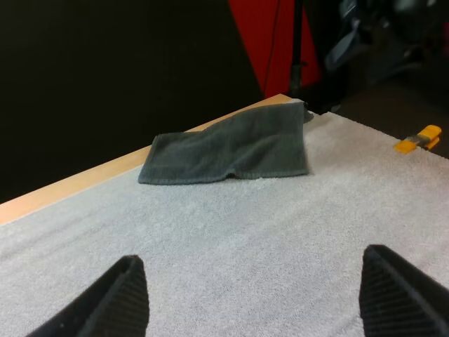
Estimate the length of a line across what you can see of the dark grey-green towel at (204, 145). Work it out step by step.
Physical size ~ 27.2 cm
Opposite edges: (150, 150), (302, 138)
Size in the image = sqrt((302 - 150)**2 + (150 - 138)**2) = 152 px
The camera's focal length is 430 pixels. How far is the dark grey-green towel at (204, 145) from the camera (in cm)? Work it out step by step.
Distance = focal length * physical size / size in the image = 430 * 27.2 / 152 = 76.9 cm
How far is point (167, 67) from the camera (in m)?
1.078
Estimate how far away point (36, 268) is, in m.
0.542
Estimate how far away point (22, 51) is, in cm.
88.1
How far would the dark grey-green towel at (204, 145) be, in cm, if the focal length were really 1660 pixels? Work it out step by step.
Distance = focal length * physical size / size in the image = 1660 * 27.2 / 152 = 297.1 cm
